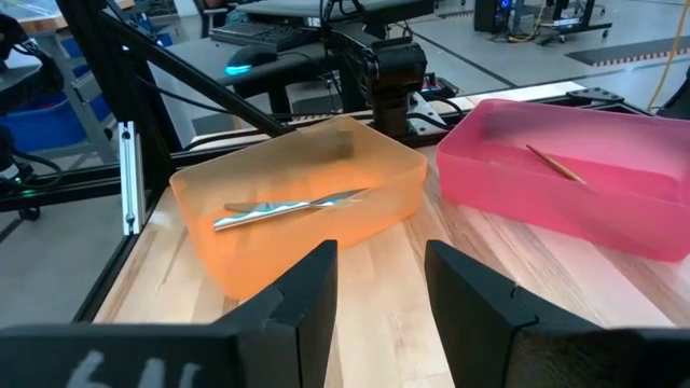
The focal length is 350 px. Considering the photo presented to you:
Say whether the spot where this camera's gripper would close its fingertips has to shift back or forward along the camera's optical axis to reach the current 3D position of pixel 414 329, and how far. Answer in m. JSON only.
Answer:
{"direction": "forward", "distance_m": 0.178}

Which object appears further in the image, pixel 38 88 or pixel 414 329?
pixel 38 88

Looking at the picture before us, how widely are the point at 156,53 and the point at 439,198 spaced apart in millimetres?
389

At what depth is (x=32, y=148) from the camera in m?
1.736

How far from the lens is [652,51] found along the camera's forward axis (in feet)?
10.266

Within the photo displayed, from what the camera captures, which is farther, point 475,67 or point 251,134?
point 475,67

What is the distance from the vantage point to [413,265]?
0.345 meters

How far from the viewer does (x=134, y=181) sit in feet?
1.448

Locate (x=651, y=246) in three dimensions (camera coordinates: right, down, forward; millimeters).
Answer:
(281, 46, 318)

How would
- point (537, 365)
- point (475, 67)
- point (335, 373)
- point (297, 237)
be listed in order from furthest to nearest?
point (475, 67), point (297, 237), point (335, 373), point (537, 365)

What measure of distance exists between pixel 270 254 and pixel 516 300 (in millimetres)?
278

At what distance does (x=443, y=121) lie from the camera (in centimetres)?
55.0

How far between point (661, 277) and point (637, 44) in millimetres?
4259

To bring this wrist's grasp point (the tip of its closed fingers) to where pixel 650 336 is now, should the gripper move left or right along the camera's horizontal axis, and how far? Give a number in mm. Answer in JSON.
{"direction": "right", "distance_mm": 20}

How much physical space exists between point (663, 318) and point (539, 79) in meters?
3.144

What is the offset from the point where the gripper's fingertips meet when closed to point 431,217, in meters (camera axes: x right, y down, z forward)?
(0.085, 0.005, 0.293)

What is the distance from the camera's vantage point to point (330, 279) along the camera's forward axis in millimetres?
85

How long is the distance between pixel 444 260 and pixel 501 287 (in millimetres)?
17

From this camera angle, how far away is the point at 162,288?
1.154 ft

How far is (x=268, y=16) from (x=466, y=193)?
3.056 ft

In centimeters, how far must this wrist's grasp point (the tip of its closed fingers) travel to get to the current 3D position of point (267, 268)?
24.2

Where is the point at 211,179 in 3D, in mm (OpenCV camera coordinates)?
(-176, -23, 443)

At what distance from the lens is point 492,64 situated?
3334 mm

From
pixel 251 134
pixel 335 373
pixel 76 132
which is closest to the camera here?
pixel 335 373

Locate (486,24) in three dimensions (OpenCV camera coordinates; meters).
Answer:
(1.688, -2.121, 4.211)

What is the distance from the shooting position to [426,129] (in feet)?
1.752

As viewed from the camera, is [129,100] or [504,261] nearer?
[504,261]
